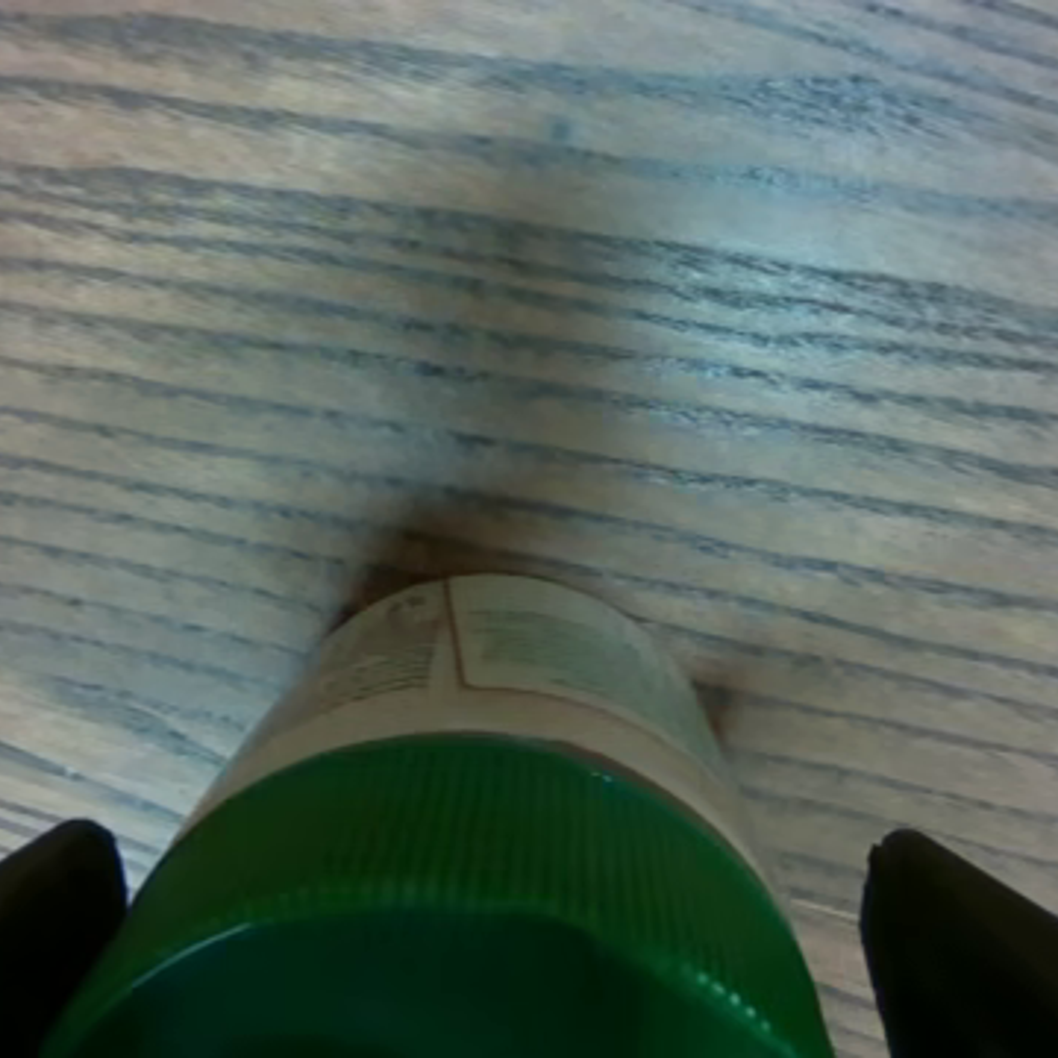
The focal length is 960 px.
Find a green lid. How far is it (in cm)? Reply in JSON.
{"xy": [445, 894], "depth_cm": 6.4}
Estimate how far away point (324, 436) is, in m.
0.141
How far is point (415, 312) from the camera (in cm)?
13.6
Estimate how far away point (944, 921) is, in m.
0.078
